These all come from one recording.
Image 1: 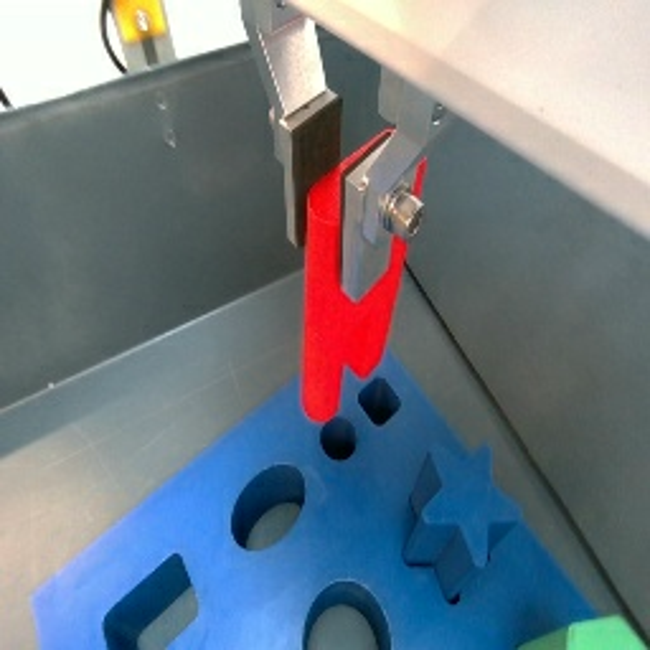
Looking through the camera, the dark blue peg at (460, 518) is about 7 inches away.
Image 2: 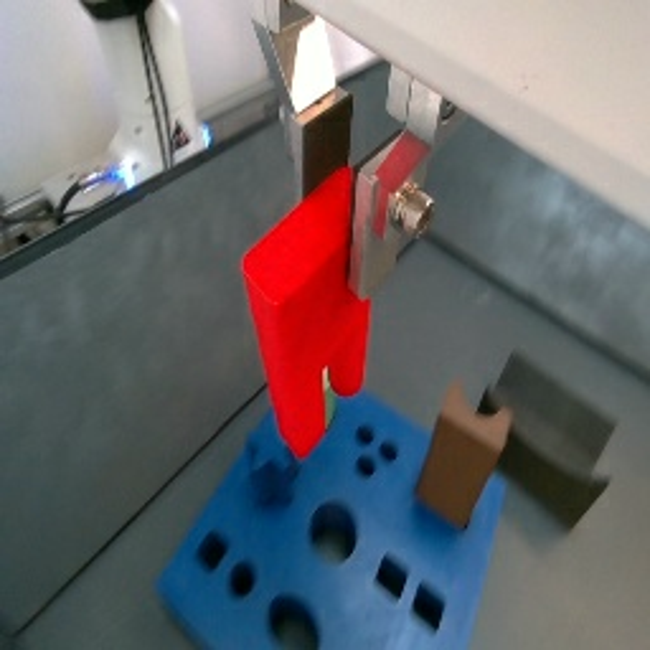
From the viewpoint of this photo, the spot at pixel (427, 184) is 26 inches away.
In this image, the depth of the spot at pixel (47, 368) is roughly 14 inches.
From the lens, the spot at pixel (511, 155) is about 24 inches away.
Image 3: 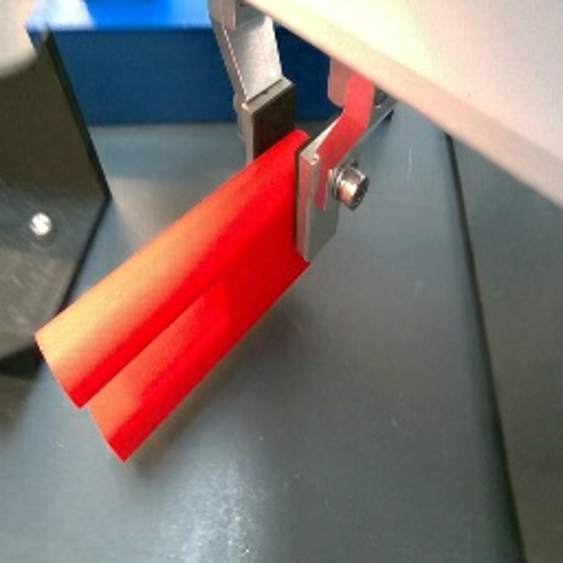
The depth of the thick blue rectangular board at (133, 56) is 8 inches.
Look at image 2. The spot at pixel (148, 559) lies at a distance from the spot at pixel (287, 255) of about 14 inches.
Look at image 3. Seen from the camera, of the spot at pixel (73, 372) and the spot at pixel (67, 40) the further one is the spot at pixel (67, 40).
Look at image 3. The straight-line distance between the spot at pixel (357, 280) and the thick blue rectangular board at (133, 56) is 7 inches.
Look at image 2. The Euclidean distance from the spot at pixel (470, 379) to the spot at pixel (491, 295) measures 5 inches.
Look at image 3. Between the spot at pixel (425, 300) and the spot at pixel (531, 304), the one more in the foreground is the spot at pixel (531, 304).
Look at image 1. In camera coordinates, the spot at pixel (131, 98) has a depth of 10 inches.
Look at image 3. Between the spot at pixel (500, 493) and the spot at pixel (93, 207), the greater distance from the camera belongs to the spot at pixel (93, 207).
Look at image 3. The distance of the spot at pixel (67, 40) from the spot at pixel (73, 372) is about 7 inches.
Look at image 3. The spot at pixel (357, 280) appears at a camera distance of 7 inches.
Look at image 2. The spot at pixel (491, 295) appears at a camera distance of 23 inches.
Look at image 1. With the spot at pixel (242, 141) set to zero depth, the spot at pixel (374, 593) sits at -4 inches.
